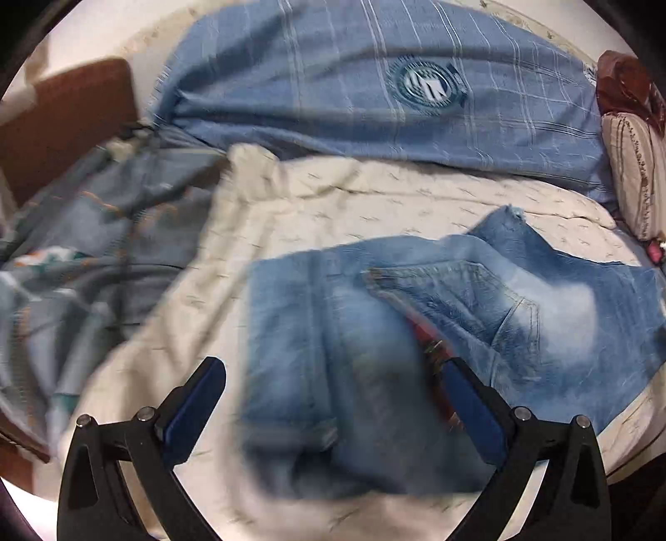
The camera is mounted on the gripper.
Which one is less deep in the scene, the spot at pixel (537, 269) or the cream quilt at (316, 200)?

The spot at pixel (537, 269)

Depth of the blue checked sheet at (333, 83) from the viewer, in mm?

351 millimetres

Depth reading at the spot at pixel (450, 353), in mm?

141 millimetres

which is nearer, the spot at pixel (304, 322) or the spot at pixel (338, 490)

The spot at pixel (338, 490)

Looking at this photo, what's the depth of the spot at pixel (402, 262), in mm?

189 millimetres

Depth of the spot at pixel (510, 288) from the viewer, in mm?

181 millimetres

